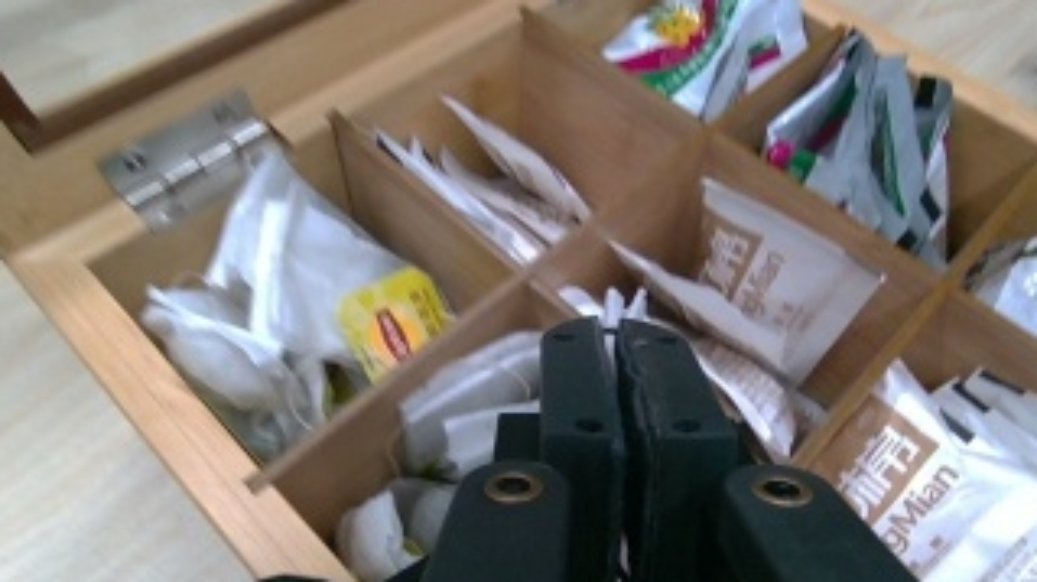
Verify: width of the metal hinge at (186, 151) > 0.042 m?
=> Nope
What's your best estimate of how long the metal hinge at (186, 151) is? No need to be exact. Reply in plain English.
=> The overall length of the metal hinge at (186, 151) works out to 0.04 m.
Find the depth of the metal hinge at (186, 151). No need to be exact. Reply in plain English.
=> The metal hinge at (186, 151) appears at a camera distance of 0.17 m.
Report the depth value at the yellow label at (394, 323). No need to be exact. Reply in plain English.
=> Seen from the camera, the yellow label at (394, 323) lies at a depth of 0.17 m.
